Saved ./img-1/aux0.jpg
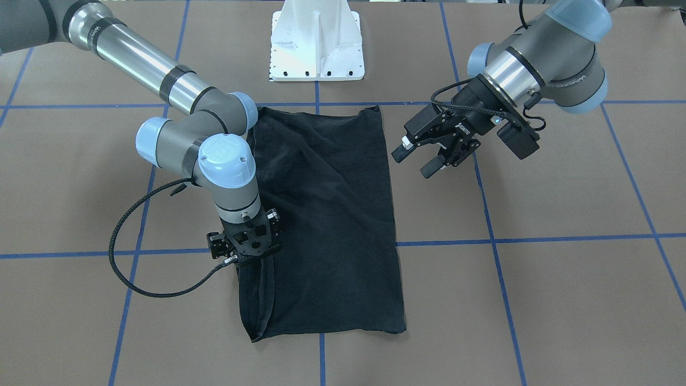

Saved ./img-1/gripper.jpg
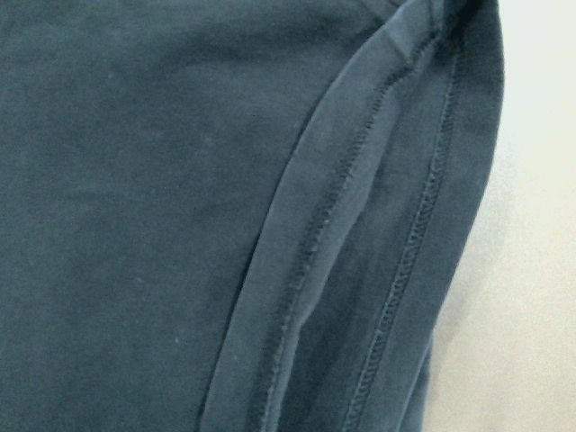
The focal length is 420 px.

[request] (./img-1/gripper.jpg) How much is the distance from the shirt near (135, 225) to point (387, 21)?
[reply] 0.127 metres
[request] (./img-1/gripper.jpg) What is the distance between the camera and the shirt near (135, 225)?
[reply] 0.150 metres
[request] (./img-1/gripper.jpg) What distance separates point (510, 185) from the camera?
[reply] 0.177 metres
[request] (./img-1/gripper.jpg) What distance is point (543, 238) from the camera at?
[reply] 0.177 metres
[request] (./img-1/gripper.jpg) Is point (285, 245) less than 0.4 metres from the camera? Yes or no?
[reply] yes
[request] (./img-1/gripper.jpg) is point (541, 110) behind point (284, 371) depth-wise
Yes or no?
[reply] yes
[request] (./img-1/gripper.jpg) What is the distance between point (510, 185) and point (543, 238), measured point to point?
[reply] 0.026 metres
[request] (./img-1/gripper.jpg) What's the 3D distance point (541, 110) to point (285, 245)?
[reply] 0.130 metres
